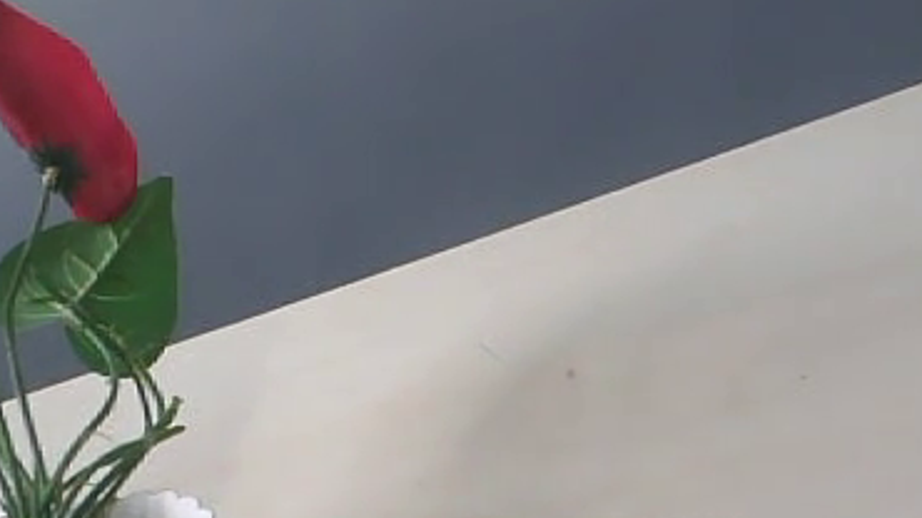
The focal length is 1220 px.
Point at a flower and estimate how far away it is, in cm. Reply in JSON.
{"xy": [36, 78], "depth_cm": 48.7}
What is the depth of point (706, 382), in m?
0.488
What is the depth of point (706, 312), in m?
0.530
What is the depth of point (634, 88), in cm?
94.8
